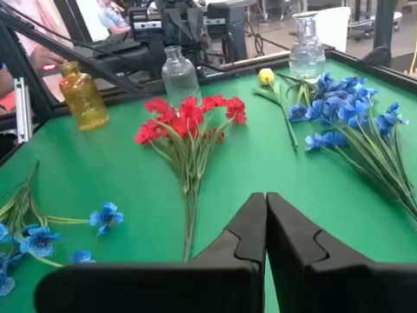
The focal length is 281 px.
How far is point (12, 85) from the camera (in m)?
0.655
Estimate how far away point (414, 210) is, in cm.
26.0
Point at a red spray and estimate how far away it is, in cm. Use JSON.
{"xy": [188, 118], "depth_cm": 41.3}
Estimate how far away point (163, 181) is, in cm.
36.9
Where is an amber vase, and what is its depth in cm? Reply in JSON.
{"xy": [83, 95], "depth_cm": 54.1}
